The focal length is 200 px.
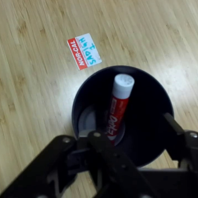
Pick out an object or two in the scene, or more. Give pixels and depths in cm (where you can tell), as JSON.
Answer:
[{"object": "orange marker", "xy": [118, 109]}, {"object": "red-and-white sticker", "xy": [84, 51], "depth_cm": 30.1}]

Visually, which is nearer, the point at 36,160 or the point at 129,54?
the point at 36,160

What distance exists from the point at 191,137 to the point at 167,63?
21.3cm

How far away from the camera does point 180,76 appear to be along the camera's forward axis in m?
0.313

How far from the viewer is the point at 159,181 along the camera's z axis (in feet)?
0.291

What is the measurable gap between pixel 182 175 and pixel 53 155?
0.207ft

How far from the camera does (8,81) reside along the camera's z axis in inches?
10.96

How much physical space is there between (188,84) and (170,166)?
12.6 centimetres

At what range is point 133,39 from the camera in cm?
31.6

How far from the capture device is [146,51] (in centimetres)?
31.5

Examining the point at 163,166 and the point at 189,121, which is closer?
the point at 163,166

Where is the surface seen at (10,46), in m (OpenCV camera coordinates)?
(-0.126, -0.075, 0.288)

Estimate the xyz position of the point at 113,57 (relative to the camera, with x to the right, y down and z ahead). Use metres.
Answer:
(0.021, -0.063, 0.306)

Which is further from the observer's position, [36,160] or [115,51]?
[115,51]

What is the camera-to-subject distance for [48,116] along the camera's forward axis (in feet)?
0.904

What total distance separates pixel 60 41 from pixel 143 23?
5.29 inches

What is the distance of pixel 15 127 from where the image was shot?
10.55 inches

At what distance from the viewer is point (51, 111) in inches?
10.93
